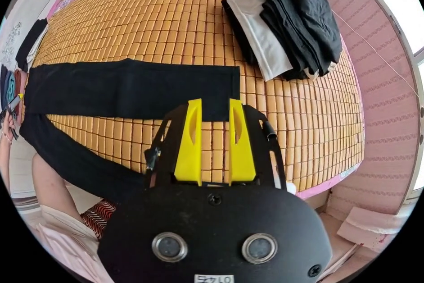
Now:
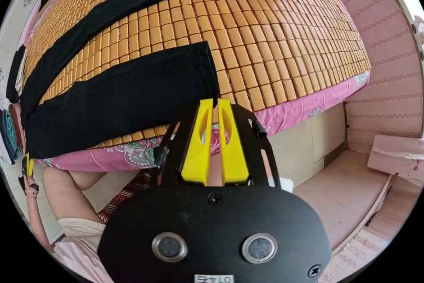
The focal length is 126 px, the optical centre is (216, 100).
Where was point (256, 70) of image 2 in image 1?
hidden
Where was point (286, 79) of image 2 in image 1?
hidden
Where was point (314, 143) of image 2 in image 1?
hidden
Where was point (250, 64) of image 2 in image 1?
hidden
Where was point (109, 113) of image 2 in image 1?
[116, 167]
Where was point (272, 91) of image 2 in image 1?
hidden
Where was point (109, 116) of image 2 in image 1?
[116, 169]
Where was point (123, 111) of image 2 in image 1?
[130, 172]
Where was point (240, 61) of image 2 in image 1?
hidden
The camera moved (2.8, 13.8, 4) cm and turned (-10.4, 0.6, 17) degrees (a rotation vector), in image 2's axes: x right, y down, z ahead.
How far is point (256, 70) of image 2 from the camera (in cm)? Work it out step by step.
Match in image 1: hidden, so can't triangulate
Depth ≈ 21.6 cm
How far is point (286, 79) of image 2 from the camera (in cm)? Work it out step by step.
Match in image 1: hidden, so can't triangulate
Depth ≈ 22.1 cm
